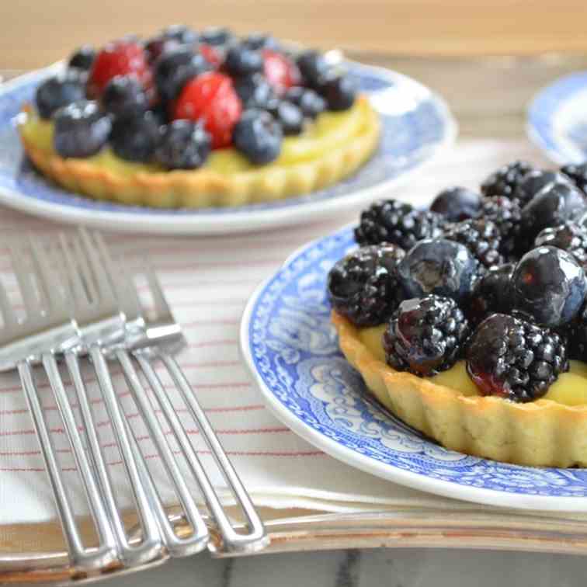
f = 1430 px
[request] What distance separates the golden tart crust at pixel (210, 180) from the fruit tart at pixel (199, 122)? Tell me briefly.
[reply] About 2.4 cm apart.
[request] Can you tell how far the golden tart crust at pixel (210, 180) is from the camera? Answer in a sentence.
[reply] I'd estimate 44.9 cm.
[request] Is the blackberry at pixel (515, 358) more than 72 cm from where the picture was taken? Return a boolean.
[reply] false
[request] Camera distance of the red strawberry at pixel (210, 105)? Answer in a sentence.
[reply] It's about 46.6 cm away.
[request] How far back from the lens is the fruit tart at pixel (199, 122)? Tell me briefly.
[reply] Roughly 46.2 cm.
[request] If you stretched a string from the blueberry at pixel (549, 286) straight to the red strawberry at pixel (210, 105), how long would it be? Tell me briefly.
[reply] About 17.3 cm.
